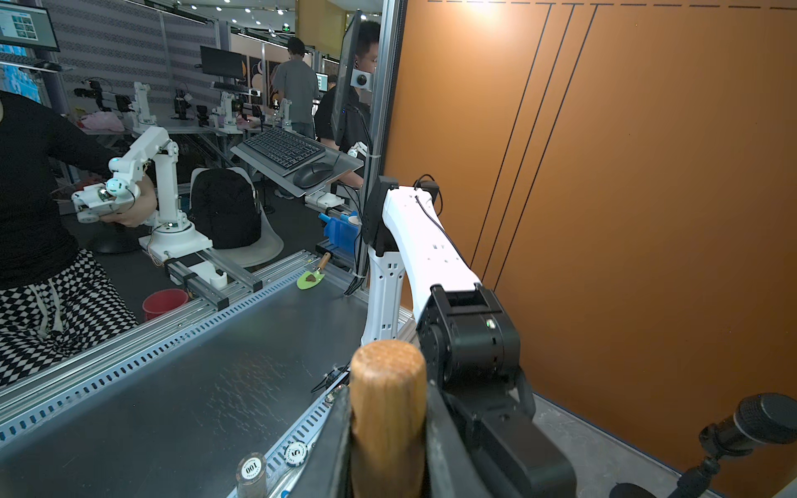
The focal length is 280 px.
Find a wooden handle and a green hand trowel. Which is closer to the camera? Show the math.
Wooden handle: pixel (388, 365), depth: about 7.0 cm
Green hand trowel: pixel (308, 281), depth: about 92.3 cm
Compare the depths: 7.0 < 92.3
Closer: wooden handle
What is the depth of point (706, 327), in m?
0.526
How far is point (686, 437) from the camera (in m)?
0.592
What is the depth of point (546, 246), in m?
0.631
